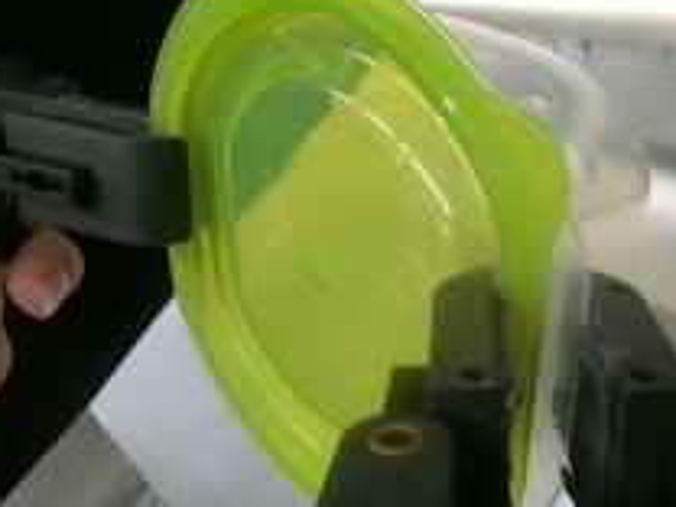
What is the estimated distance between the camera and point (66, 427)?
1478 millimetres

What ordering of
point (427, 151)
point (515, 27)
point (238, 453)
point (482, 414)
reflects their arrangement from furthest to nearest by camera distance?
point (238, 453) > point (515, 27) > point (427, 151) > point (482, 414)

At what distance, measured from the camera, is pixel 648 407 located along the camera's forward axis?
0.072 metres

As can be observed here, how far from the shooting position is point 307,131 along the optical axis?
0.487 feet

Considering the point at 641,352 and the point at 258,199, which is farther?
the point at 258,199

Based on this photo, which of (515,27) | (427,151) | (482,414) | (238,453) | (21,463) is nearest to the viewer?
(482,414)

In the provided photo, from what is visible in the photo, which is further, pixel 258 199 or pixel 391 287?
pixel 258 199

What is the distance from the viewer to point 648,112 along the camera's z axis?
1.272 ft

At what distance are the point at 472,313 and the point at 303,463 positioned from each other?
0.314 feet

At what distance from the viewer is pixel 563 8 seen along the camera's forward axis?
188 millimetres

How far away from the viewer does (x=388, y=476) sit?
66 mm

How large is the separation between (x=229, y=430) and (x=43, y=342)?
3.349 ft

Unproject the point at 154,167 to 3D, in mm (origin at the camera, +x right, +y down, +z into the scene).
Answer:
(-37, -18, 157)

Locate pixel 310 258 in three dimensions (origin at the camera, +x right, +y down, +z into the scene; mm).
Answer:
(-5, 1, 157)

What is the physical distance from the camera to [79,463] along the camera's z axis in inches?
61.78

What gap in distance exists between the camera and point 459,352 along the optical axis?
8.4cm

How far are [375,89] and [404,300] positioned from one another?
4.0cm

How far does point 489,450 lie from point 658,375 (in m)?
0.021

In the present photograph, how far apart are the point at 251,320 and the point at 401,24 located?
0.085 metres

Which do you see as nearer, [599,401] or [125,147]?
[599,401]

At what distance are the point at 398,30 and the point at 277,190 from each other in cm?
5.4

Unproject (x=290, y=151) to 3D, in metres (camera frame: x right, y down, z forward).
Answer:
(-0.009, -0.021, 0.153)

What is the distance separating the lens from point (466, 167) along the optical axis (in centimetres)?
11.3
